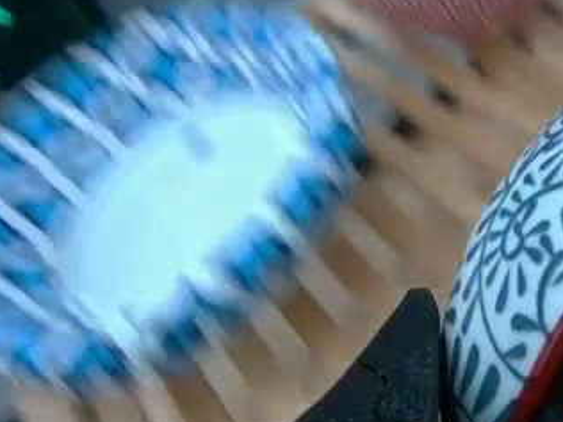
Say the depth of point column 371, row 369. 7.2 cm
Give me the depth of point column 27, row 18. 243.4 cm
Is point column 359, row 269 farther from the camera than point column 399, row 97, or is it the other way around? Point column 399, row 97
